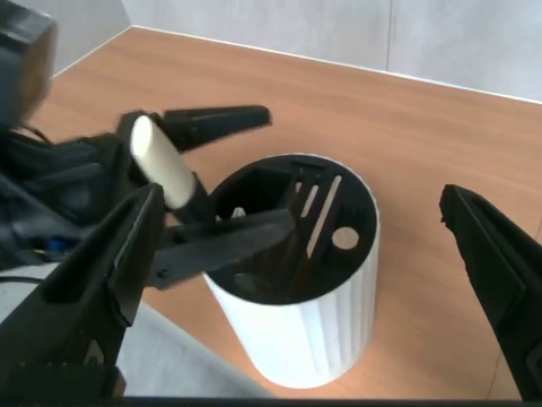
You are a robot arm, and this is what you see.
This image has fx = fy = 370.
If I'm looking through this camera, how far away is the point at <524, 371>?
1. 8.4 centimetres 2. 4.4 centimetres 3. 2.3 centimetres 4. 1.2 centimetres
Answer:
1. 8.4 centimetres
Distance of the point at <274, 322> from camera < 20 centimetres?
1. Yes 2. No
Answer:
2. No
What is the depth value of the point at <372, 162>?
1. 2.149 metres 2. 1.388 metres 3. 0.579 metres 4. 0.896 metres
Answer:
3. 0.579 metres
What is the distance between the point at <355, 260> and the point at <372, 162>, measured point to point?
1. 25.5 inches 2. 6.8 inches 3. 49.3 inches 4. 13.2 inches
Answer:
4. 13.2 inches
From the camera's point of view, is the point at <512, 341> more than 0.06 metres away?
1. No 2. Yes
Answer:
2. Yes
